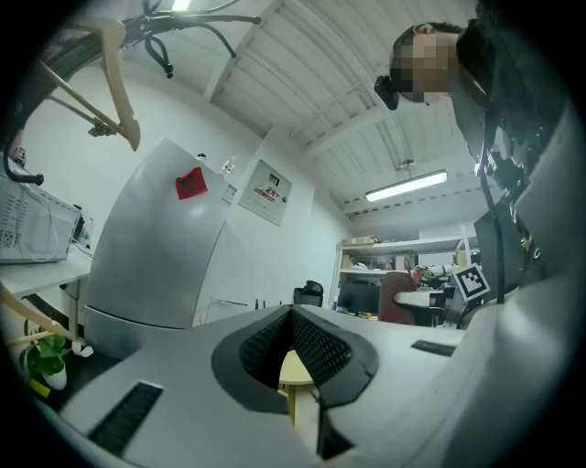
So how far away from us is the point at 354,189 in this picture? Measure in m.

2.43

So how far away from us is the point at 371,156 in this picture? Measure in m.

1.70

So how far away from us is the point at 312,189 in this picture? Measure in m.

1.84

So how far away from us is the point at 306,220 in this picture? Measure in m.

1.68

